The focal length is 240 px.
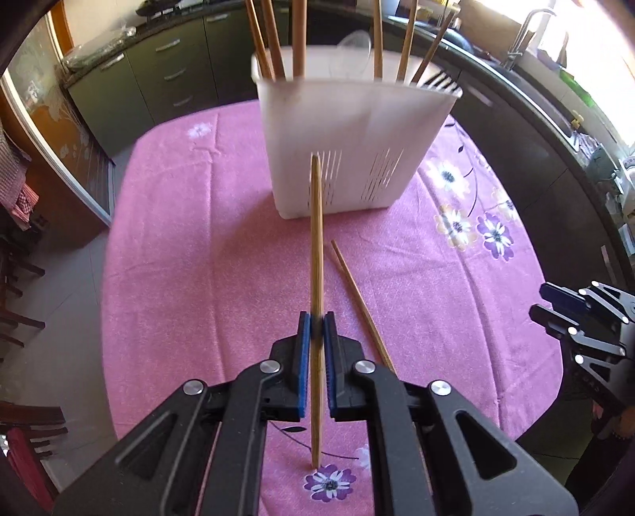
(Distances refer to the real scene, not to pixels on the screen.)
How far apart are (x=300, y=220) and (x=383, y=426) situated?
220mm

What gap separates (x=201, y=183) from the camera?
26.6cm

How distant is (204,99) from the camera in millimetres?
1267

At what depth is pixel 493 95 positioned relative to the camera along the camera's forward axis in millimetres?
411

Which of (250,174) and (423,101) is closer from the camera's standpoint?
(423,101)

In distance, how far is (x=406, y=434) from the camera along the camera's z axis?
49mm

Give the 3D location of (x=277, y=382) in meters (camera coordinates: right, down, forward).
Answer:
(-0.013, 0.042, 0.076)

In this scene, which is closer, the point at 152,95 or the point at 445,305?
the point at 445,305

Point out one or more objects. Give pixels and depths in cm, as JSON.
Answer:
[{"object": "white caddy", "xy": [349, 131], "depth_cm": 15.0}]

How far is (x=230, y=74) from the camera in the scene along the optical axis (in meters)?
1.204

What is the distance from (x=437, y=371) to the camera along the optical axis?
199mm

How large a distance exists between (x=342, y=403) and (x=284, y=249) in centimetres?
18.4

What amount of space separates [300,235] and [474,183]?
0.275 m

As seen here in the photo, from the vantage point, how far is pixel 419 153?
181 mm

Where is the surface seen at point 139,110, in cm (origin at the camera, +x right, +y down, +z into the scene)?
(-109.9, -93.2, 101.1)

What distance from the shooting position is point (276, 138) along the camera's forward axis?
147 mm

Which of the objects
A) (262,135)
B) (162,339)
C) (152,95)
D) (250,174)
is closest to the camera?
(162,339)

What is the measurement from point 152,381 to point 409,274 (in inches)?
11.12
